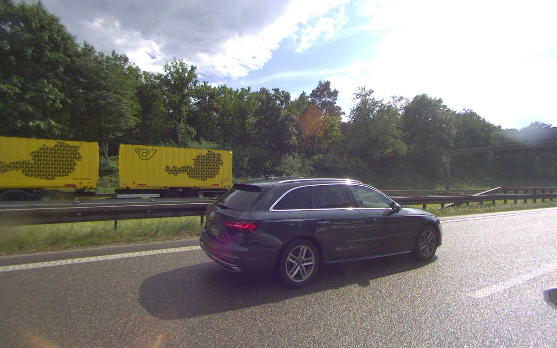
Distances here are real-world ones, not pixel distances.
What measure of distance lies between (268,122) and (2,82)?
87.5 ft

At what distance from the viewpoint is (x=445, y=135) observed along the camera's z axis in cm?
5426

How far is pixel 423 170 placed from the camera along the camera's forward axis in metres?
56.4

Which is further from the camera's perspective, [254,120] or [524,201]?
[254,120]

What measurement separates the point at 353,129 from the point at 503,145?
21.4 meters

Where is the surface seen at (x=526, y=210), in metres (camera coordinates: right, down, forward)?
(11.63, 1.57, 13.52)

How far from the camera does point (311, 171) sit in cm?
4133

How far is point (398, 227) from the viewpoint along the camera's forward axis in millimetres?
4875

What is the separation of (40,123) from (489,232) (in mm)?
29312

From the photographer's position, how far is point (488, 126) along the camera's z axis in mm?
69010

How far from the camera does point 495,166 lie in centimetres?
7406

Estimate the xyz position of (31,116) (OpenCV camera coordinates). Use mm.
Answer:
(-19695, -4532, 22599)

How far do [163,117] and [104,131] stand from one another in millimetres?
19872

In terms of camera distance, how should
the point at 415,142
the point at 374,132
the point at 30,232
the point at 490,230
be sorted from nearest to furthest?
the point at 30,232, the point at 490,230, the point at 374,132, the point at 415,142

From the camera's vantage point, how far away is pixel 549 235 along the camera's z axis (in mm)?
7622

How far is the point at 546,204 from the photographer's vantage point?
17.0 m

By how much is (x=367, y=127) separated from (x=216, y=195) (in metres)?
50.4

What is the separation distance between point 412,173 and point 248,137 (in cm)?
3091

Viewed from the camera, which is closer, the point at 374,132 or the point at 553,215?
the point at 553,215

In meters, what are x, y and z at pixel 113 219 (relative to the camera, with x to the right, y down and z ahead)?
(-3.79, 0.96, 6.50)

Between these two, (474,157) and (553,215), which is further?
(474,157)

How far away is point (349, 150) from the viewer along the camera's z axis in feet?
164

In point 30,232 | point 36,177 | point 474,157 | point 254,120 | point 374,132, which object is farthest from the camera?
point 474,157
